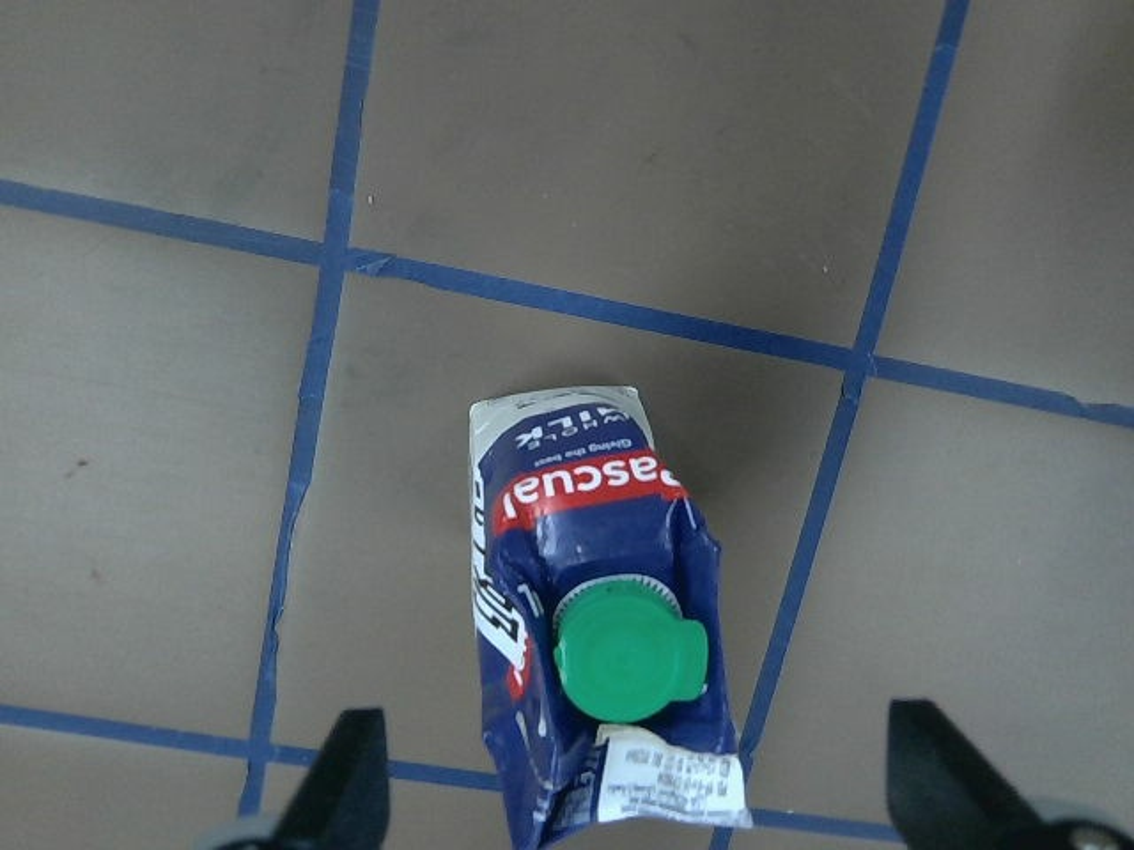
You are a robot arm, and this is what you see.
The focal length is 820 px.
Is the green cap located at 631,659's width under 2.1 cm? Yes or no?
No.
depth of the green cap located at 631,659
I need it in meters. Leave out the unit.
0.189
